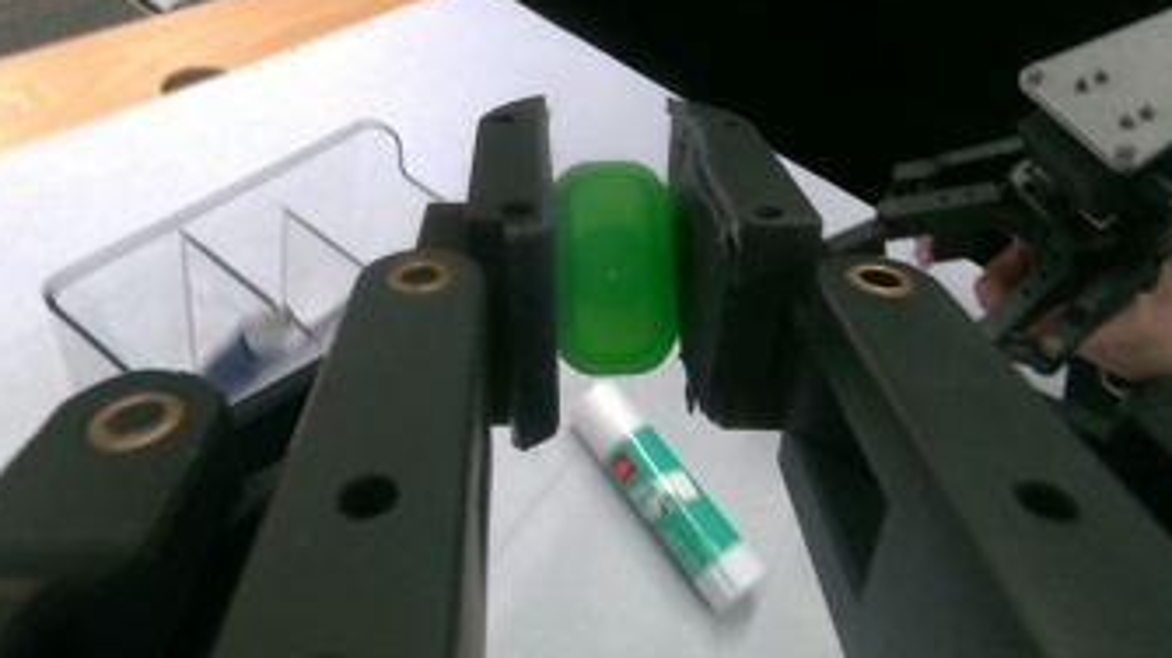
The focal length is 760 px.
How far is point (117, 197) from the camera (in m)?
0.358
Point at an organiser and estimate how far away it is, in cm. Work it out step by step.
Location: (215, 295)
Opposite edges: (70, 373), (434, 194)
Size in the image = sqrt((434 - 70)^2 + (373 - 194)^2) = 406 px
Physical size: about 13.1 cm
Distance = focal length * physical size / size in the image = 760 * 13.1 / 406 = 24.5 cm
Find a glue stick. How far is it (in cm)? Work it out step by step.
Location: (687, 523)
Opposite edges: (587, 397), (744, 594)
Size in the image = sqrt((744 - 587)^2 + (594 - 397)^2) = 252 px
Physical size: about 9.4 cm
Distance = focal length * physical size / size in the image = 760 * 9.4 / 252 = 28.3 cm
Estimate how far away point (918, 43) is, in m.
0.912
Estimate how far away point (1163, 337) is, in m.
0.339
